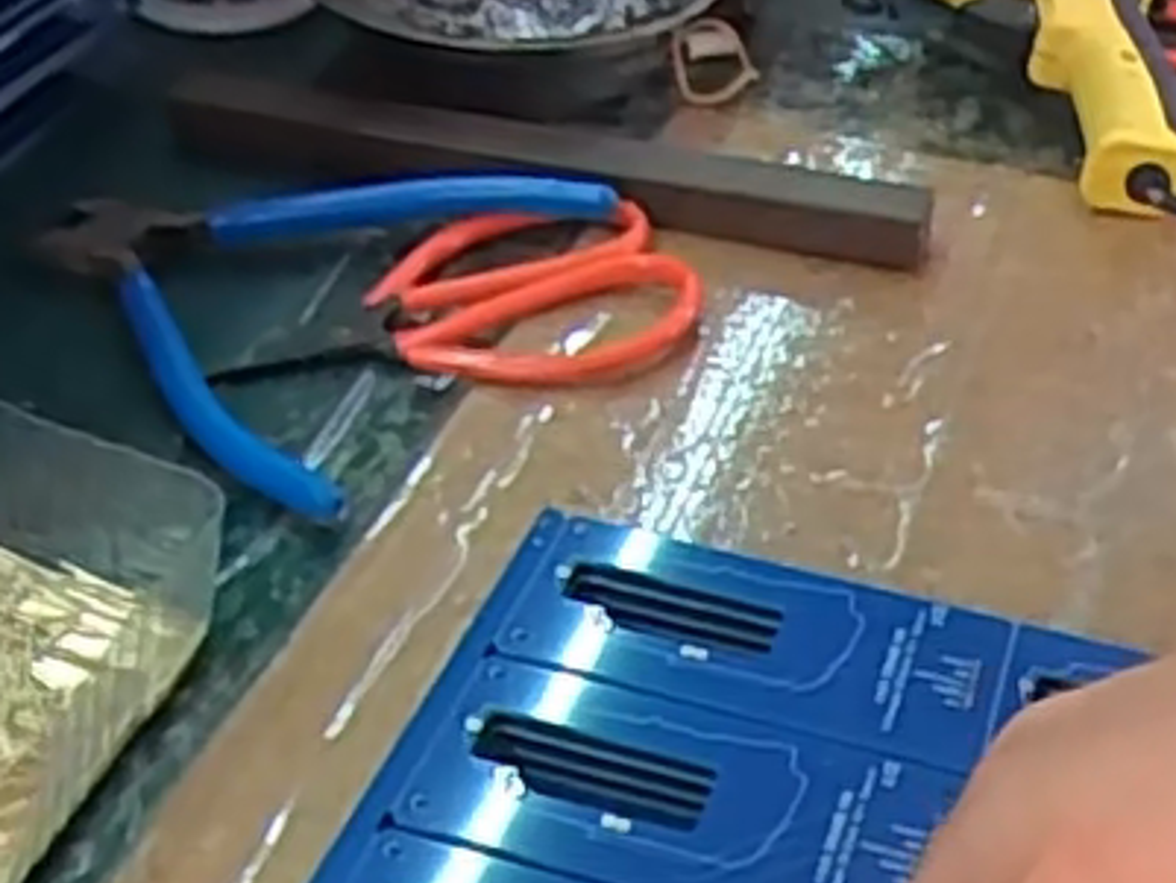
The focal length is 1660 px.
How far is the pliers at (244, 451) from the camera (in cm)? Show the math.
Opposite edges: (64, 218), (611, 218)
Actual size across the view: about 13.5 cm
Size in the image = 611 - 64 = 547 px
Depth = focal length * actual size / size in the image = 1660 * 13.5 / 547 = 41.0 cm
